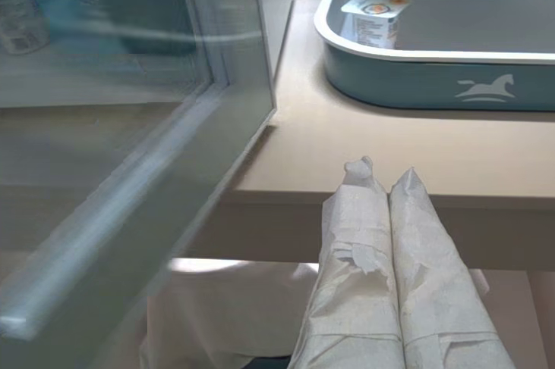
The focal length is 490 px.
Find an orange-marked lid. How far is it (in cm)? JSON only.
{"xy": [375, 21], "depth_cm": 51.1}
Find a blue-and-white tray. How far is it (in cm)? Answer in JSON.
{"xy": [485, 85], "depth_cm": 46.8}
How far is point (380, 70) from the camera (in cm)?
47.6
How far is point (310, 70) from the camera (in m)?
0.551
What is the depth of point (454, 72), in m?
0.463
